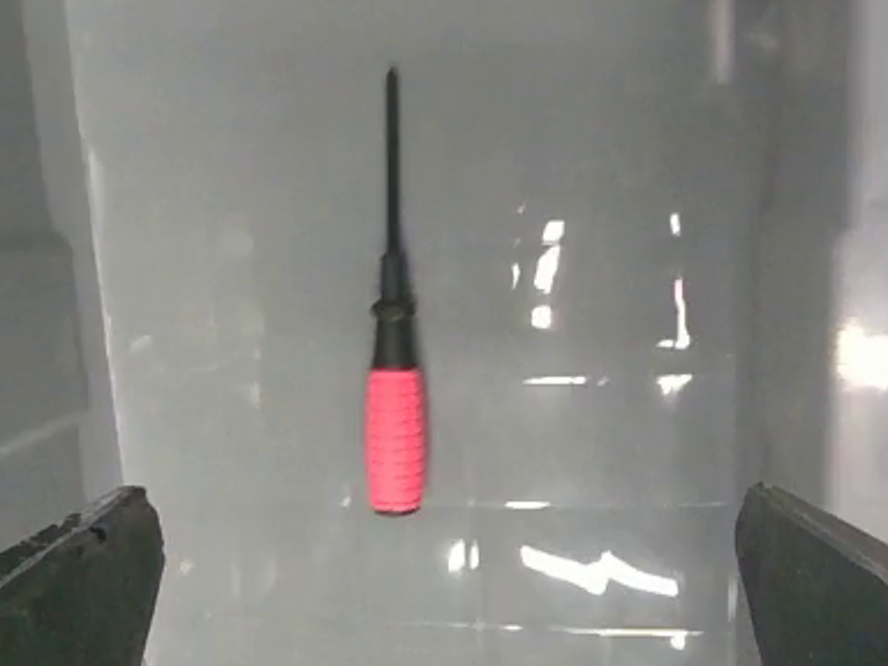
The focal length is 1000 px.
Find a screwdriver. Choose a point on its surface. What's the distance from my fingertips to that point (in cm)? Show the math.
Where the fingertips would meet: at (450, 501), depth ≈ 14.9 cm
Screwdriver: at (394, 401), depth ≈ 36.9 cm
Ahead = object depth - fingertip depth = 36.9 - 14.9 = 22.0 cm
Right of the fingertips ≈ -2.3 cm
Down from the fingertips ≈ -1.1 cm
Total distance = √(ahead² + right² + down²) = √(22.0² + (-2.3)² + (-1.1)²) = 22.1 cm
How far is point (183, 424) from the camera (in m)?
0.408
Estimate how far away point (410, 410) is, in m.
0.371
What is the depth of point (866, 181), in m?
0.193
